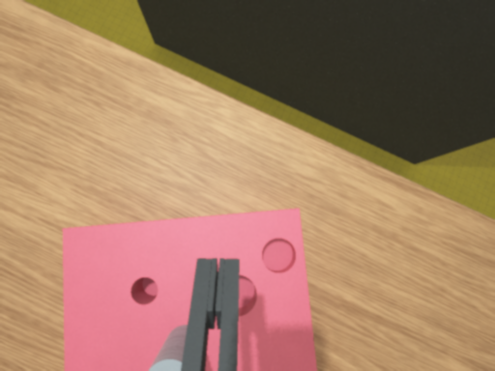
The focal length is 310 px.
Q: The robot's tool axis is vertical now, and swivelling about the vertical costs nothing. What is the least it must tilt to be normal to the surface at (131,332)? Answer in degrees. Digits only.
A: 0
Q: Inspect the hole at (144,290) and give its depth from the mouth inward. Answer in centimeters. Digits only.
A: 3.5
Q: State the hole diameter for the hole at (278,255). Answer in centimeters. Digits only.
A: 2.9
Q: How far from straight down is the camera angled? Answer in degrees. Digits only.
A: 8
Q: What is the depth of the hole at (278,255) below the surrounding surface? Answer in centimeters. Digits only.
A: 1.5
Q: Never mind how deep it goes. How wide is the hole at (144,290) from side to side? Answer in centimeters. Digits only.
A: 2.2
